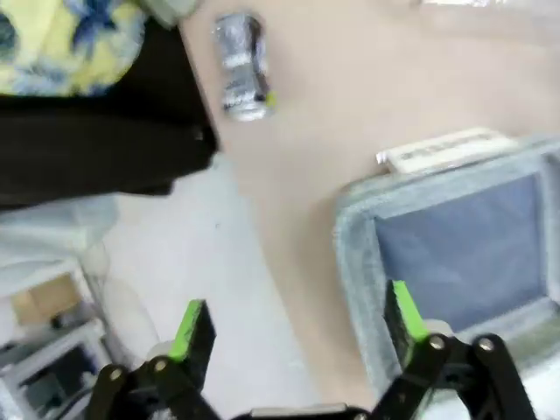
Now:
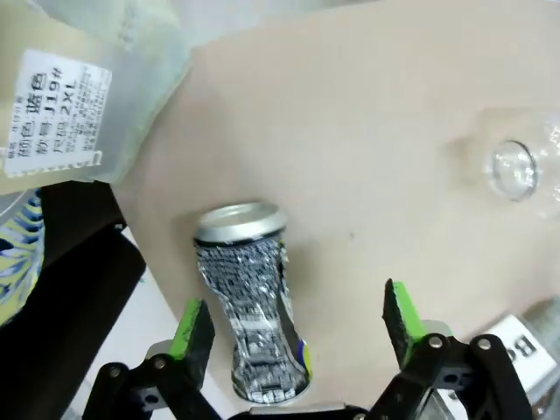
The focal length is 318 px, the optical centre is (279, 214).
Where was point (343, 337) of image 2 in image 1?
[312, 109]
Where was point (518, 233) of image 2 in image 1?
[467, 60]
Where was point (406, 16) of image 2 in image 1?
out of view
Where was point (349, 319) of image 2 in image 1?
[316, 95]
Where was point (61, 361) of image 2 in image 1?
[124, 150]
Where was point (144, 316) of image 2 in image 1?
[214, 261]
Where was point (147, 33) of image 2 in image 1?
out of view
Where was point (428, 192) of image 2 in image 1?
[368, 19]
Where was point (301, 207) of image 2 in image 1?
[282, 25]
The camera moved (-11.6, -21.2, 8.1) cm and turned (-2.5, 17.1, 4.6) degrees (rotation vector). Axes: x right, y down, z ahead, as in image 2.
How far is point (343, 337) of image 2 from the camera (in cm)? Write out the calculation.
In image 1: (312, 109)
Lens distortion: too large to triangulate
Depth by eye ≈ 22.1 cm
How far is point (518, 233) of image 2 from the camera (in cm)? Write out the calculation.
In image 1: (467, 60)
Lens distortion: too large to triangulate
Depth by eye ≈ 23.2 cm
